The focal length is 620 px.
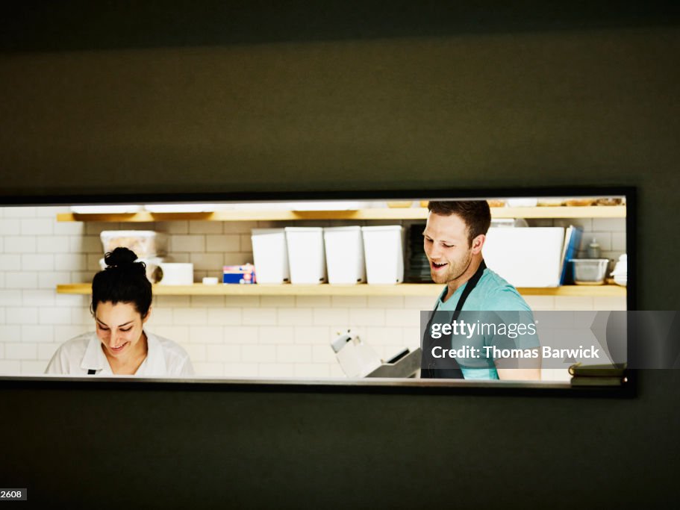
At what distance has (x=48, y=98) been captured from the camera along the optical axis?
83.1 inches

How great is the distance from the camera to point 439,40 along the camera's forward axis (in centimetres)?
194

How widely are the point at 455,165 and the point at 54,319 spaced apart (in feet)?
9.21

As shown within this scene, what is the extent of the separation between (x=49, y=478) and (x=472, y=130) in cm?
181

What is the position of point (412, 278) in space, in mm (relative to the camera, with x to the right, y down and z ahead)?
(381, 126, 3278)

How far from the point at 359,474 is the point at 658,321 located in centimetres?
103

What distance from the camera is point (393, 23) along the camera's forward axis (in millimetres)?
1960

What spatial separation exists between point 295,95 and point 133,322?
4.68 feet

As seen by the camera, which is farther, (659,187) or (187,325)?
(187,325)

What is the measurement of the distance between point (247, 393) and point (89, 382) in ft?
1.74

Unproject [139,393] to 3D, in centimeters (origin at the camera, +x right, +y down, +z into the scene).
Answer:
(-66, 46, 207)

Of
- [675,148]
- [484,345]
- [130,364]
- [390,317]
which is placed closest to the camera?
[675,148]

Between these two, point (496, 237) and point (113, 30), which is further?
point (496, 237)

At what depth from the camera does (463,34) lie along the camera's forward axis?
1.93 metres

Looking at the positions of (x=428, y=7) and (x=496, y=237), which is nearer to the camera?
(x=428, y=7)

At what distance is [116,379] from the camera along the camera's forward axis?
2071mm

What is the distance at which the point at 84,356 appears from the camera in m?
2.80

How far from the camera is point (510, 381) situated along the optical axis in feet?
6.32

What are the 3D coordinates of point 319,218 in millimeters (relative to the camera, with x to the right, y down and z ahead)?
(-110, -193, 3296)

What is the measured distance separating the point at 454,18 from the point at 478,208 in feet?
3.07

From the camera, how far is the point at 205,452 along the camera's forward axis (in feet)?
6.73

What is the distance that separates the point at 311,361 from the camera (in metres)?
3.61

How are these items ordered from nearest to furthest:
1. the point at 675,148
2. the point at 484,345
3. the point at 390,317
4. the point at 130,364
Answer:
the point at 675,148, the point at 484,345, the point at 130,364, the point at 390,317
